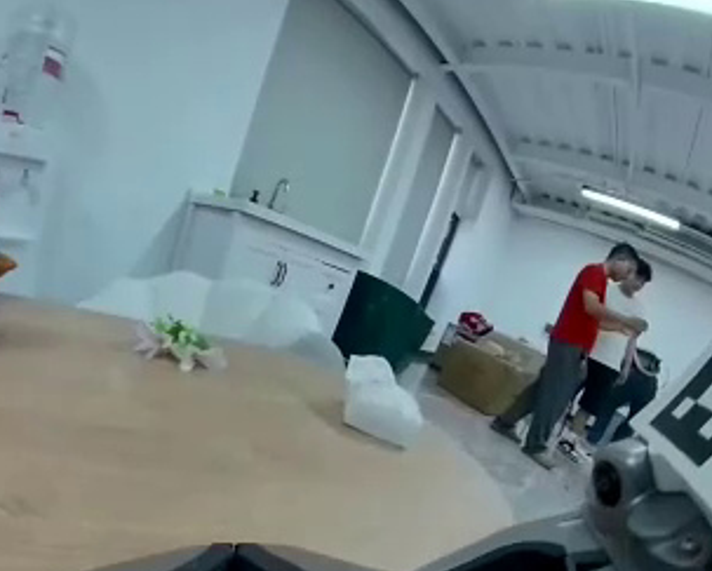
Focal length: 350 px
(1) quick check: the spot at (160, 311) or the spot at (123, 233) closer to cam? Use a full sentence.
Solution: Between the spot at (160, 311) and the spot at (123, 233), the one closer to the camera is the spot at (160, 311).
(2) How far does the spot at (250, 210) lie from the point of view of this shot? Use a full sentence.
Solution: From the viewpoint of this photo, the spot at (250, 210) is 4.9 feet away.
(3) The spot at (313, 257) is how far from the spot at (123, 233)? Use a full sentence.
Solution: The segment joining the spot at (123, 233) and the spot at (313, 257) has a length of 3.2 feet.
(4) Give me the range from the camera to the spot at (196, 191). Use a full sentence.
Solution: Relative to the camera, the spot at (196, 191) sits at a depth of 5.8 feet.
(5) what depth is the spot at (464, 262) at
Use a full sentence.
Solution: The range from the camera to the spot at (464, 262) is 15.7 feet.
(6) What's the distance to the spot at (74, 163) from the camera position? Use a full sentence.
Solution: In camera coordinates, the spot at (74, 163) has a depth of 4.1 feet.
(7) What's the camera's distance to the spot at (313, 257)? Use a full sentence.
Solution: In camera coordinates, the spot at (313, 257) has a depth of 6.3 feet.
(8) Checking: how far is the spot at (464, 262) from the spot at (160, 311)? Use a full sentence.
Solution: The distance of the spot at (464, 262) from the spot at (160, 311) is about 13.8 feet.
